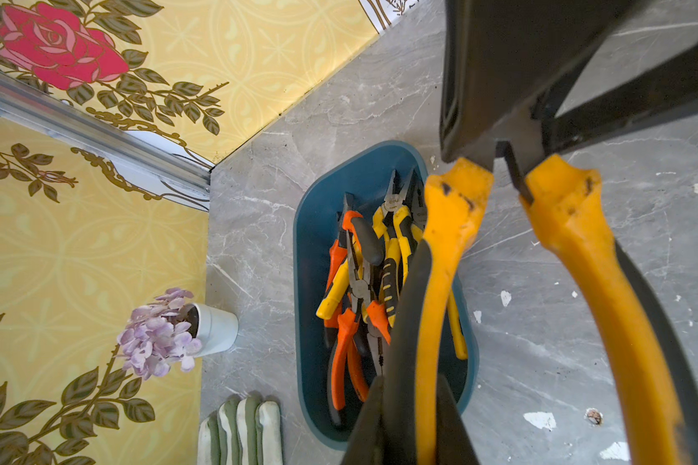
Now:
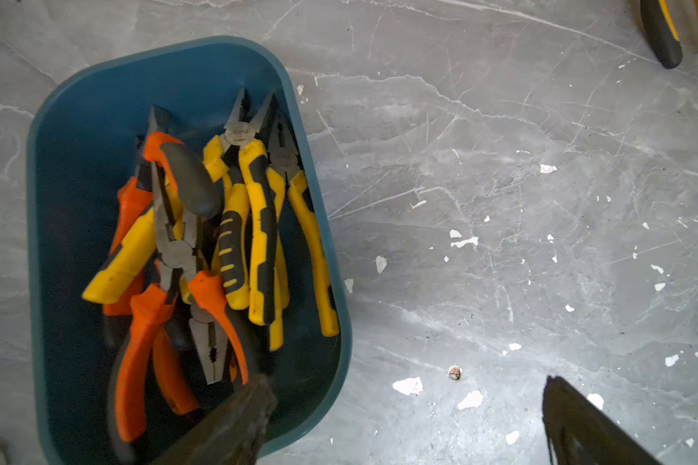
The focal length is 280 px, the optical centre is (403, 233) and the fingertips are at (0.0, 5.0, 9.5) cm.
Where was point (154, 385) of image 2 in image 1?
[349, 377]
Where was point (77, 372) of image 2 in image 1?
[313, 361]
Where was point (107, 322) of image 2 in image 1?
[326, 332]
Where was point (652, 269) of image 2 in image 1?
out of view
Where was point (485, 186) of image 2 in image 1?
[616, 216]
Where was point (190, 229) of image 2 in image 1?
[366, 272]
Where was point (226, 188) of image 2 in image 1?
[386, 242]
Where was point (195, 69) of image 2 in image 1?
[367, 165]
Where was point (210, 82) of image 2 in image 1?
[375, 171]
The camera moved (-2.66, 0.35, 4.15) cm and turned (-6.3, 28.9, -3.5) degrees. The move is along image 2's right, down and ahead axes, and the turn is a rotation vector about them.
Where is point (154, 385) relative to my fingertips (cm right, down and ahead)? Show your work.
Match in image 1: (349, 377)
Lens distortion: small, but non-square pixels can throw off triangulation
Depth: about 18.0 cm
Right of the camera: about -16.0 cm
Down from the camera: about 9.2 cm
From the fingertips = (right, down, depth) - fingertips = (-16.0, 9.2, 18.0) - (0.0, 5.0, 9.5) = (-16.0, 4.2, 8.5) cm
Between the fingers? no
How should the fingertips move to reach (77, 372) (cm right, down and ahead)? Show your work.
Match in image 1: (313, 361)
Lens distortion: small
Corrected for the turn = (313, 361) rotated by (6.3, -28.9, 3.5) degrees = (107, 353)
Shift in x = 107 - 77 = 30 px
Pixels from centre = 107 - 403 = -296 px
Depth = (focal length * move right - pixels from centre * move ahead) / shift = (280 * (-2.66) - (-296) * 4.15) / 30 = (-744.8 - (-1228.4)) / 30 = 483.6 / 30 = 16.1 cm
Right of the camera: about -18.8 cm
Down from the camera: about 7.6 cm
From the fingertips = (right, down, depth) - fingertips = (-18.8, 7.6, 16.1) - (0.0, 5.0, 9.5) = (-18.8, 2.6, 6.6) cm
Between the fingers? no
